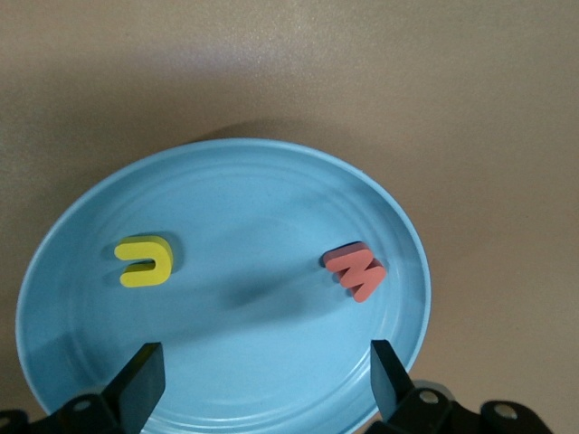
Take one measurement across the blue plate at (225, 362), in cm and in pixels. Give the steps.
Actual size ≈ 18.5 cm
Edge pixels: (22, 286), (430, 286)
Apparent size = 430 − 22 = 408 px
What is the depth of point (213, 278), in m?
0.18
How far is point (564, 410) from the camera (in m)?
0.29
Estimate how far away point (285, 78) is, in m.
0.16
